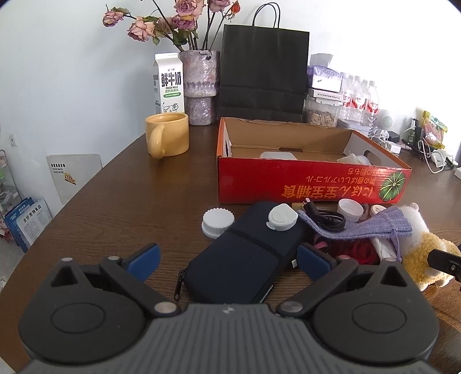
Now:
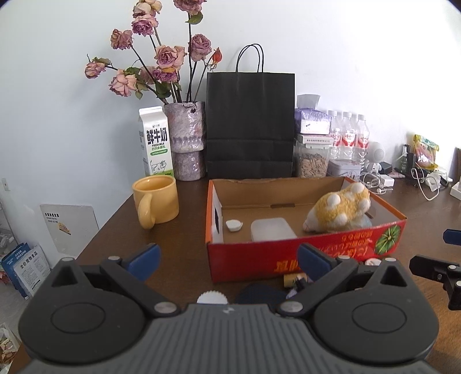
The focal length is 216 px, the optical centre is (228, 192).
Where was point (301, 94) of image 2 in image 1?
[315, 53]
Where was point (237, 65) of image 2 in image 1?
[254, 20]
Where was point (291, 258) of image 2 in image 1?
[299, 184]
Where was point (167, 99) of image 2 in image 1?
[183, 47]
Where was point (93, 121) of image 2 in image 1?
[106, 70]
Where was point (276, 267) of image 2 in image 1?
[284, 191]
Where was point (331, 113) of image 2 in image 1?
[343, 74]
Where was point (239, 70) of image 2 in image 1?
[255, 24]
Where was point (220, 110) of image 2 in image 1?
[235, 59]
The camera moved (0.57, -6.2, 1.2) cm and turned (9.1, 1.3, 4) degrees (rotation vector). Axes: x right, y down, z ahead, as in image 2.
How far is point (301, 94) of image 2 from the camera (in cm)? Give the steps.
Match in image 1: (315, 53)
Lens distortion: too large to triangulate
Estimated depth: about 64.9 cm
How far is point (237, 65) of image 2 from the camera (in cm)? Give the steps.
Match in image 1: (254, 20)
Lens distortion: too large to triangulate
Estimated depth: about 60.8 cm
